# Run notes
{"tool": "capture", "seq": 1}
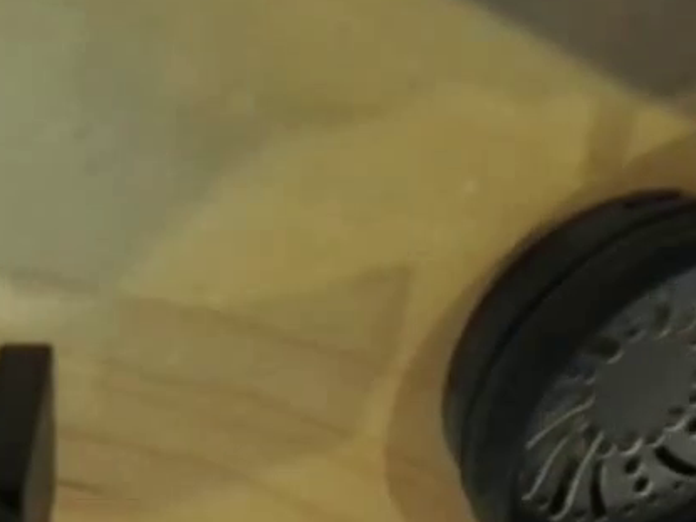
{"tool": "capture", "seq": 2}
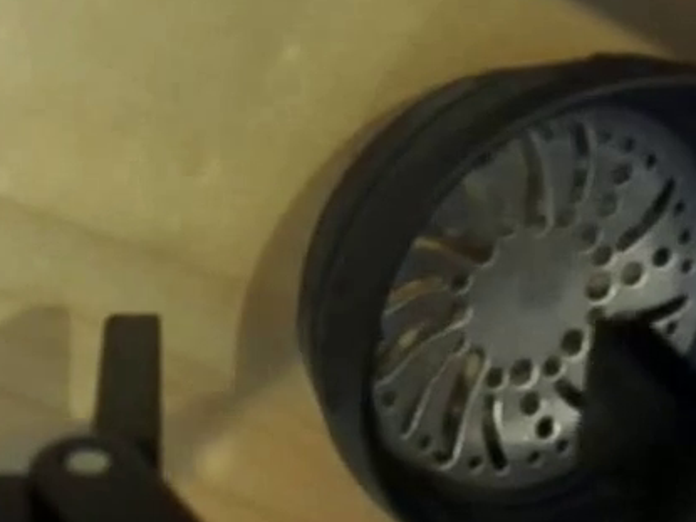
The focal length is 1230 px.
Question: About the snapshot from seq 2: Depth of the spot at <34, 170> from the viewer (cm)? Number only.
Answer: 17.1

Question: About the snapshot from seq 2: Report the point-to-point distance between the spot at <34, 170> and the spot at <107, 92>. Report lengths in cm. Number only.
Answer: 1.5

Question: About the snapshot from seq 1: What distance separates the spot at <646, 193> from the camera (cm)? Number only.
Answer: 23.3

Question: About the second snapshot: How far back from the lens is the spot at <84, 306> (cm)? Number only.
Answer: 18.2

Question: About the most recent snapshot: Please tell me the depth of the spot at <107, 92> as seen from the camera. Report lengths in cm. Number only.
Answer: 17.2

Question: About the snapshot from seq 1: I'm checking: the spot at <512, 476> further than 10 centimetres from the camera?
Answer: Yes

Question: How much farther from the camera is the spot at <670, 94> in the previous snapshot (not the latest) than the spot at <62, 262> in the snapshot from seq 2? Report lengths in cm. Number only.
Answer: 4.6

